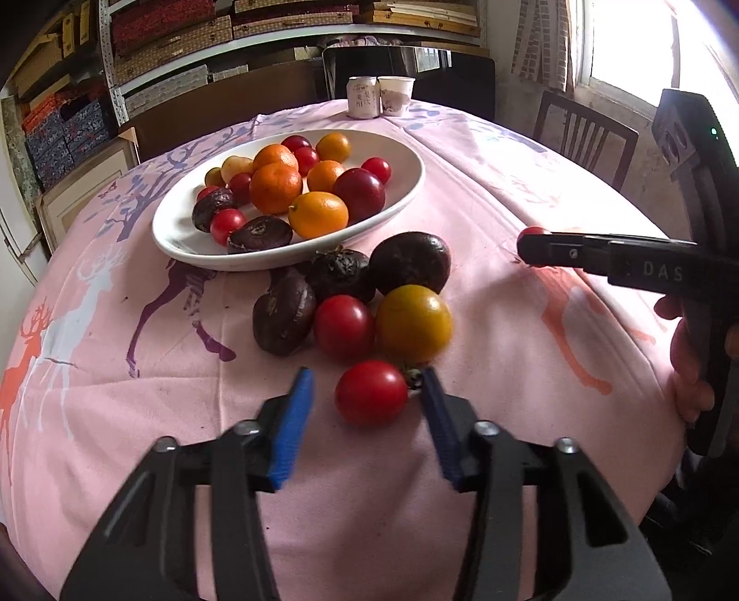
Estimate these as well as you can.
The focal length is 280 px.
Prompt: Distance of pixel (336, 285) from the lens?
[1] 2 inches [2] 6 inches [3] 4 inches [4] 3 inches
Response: 2

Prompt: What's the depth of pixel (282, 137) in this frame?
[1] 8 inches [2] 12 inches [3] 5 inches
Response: 2

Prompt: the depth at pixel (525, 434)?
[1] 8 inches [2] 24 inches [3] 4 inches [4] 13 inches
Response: 3

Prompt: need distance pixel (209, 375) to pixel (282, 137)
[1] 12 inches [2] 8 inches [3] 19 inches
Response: 1

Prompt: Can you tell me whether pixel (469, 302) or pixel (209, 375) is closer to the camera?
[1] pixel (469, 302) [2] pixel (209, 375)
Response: 2

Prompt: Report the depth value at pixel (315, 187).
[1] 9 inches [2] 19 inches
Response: 1

